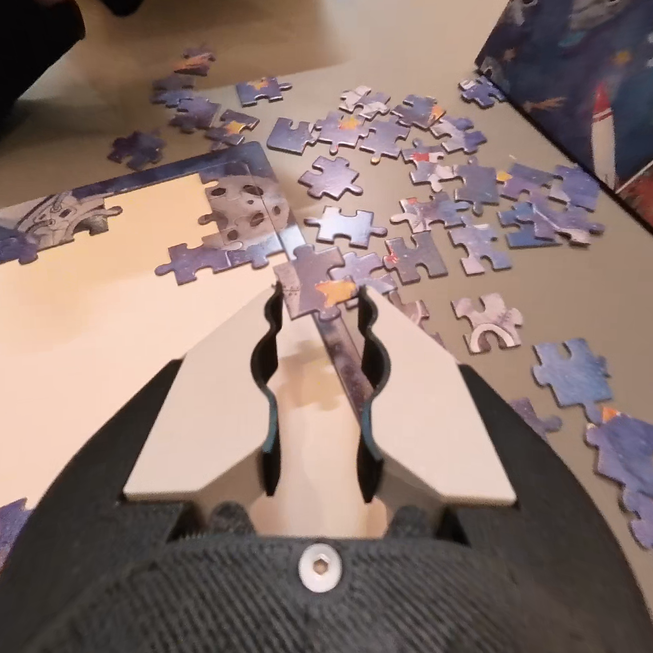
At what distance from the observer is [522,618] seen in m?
0.046

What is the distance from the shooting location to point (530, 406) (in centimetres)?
17.0

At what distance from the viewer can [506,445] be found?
0.073 meters

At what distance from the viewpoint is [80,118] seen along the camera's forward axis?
25.5 centimetres

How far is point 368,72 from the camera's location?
27.9 centimetres

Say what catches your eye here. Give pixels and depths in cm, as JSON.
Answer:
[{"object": "picture box", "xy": [634, 55], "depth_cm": 20.0}, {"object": "partly filled puzzle board", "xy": [34, 332], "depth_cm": 18.6}, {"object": "orange star", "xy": [335, 293], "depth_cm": 19.6}]

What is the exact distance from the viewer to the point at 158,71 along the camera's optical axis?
0.279m

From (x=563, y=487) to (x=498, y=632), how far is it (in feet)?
0.100

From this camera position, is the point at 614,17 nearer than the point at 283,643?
No

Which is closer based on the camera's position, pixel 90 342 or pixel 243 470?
pixel 243 470

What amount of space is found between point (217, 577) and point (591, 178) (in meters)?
0.289

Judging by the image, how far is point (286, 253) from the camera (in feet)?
0.680

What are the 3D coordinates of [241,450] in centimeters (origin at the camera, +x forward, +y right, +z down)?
(7.0, -1.7, 2.4)

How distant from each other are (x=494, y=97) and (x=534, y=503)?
0.300m

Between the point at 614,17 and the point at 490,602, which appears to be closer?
the point at 490,602

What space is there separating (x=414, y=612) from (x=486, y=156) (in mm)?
265

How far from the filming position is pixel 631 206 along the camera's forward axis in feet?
0.711

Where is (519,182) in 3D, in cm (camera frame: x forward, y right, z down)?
(23.0, 12.4, -9.3)
